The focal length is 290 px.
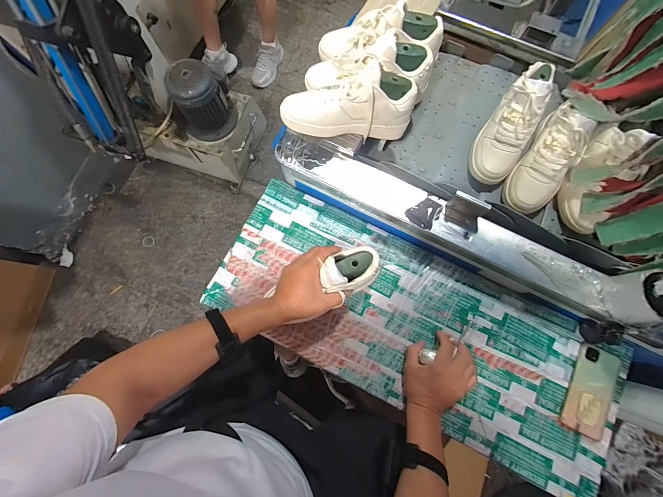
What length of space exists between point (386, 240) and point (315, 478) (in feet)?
1.496

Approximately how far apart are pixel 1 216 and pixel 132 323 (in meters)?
0.604

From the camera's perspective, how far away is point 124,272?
4.340 feet

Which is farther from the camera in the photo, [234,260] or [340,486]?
[234,260]

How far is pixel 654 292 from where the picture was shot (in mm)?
465

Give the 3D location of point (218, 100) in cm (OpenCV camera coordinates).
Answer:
(-41.9, -54.6, 108.2)

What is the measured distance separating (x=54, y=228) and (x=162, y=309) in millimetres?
585

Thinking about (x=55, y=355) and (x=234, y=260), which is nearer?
(x=234, y=260)

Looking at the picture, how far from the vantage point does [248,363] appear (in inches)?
19.98

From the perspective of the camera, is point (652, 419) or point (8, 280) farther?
point (8, 280)

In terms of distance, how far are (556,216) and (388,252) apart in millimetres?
354

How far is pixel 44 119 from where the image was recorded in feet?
3.559

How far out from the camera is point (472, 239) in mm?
572

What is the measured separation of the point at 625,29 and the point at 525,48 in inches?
7.42

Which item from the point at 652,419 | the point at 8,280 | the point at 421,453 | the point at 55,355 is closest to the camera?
the point at 421,453

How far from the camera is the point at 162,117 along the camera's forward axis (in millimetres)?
1157

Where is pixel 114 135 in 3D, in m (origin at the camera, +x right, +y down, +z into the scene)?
(-0.719, -0.375, 0.972)

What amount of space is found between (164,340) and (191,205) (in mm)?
1158

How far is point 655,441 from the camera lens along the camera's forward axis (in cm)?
91.1

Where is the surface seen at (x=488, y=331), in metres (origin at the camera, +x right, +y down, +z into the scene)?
(0.322, 0.170, 0.601)

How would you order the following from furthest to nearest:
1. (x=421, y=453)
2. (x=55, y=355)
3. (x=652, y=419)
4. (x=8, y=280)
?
(x=55, y=355), (x=8, y=280), (x=652, y=419), (x=421, y=453)

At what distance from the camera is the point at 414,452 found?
0.493 m

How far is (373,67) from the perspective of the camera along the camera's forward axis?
48.7cm
